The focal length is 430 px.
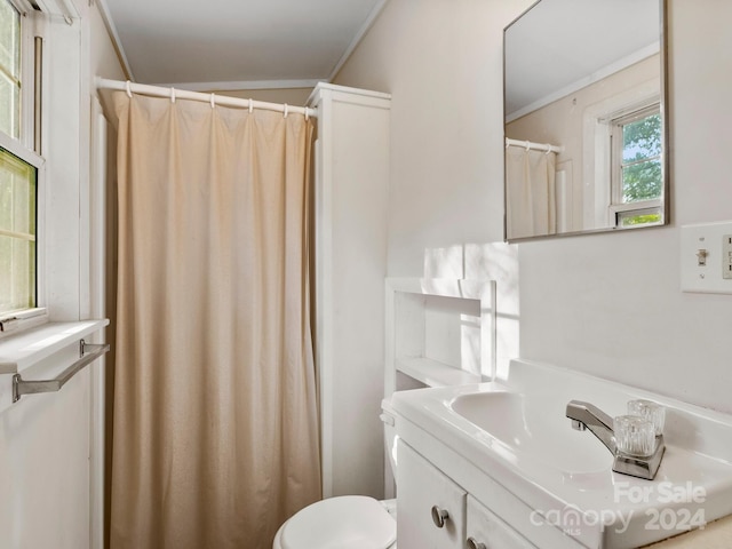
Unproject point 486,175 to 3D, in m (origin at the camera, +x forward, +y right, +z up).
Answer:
(1.31, 0.37, 0.30)

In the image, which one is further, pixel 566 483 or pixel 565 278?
pixel 565 278

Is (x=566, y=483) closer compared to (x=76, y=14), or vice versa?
(x=566, y=483)

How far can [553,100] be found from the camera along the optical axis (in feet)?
3.58

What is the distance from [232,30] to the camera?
2.08 m

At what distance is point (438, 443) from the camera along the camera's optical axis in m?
0.84

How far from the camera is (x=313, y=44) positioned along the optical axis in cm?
224

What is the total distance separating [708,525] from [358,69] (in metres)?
2.23

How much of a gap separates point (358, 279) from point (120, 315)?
3.21 feet

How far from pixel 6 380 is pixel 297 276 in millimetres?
1166

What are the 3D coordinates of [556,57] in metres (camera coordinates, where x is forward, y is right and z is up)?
(1.08, 0.48, 0.54)

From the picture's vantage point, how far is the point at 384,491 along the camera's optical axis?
1963 millimetres

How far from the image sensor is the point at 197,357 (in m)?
1.84

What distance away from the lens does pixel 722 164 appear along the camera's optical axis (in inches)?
28.1

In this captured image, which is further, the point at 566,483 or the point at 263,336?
the point at 263,336

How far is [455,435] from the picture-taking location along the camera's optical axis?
0.77 meters

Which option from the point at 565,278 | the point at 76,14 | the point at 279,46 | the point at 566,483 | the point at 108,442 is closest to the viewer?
the point at 566,483

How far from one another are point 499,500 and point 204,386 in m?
1.49

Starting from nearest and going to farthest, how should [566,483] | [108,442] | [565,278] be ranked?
[566,483] → [565,278] → [108,442]

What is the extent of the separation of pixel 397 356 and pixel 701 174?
128cm

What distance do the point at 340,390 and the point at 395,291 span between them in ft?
1.67

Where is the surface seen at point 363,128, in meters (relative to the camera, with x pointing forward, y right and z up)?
(1.93, -0.01, 0.65)

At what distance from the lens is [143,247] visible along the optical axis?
68.3 inches
